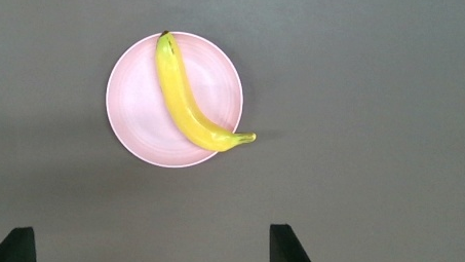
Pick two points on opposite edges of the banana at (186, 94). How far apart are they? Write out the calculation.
Actual size: about 16.6 cm
Endpoints: (155, 56), (230, 147)
Apparent size = sqrt((230 - 155)^2 + (147 - 56)^2) = 118 px
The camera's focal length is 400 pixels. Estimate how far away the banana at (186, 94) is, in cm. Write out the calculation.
Depth = focal length * actual size / apparent size = 400 * 16.6 / 118 = 56.3 cm
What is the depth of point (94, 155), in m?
0.605
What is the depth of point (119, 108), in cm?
58.4
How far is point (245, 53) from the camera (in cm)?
59.1
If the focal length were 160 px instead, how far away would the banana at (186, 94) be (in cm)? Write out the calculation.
Depth = focal length * actual size / apparent size = 160 * 16.6 / 118 = 22.5 cm
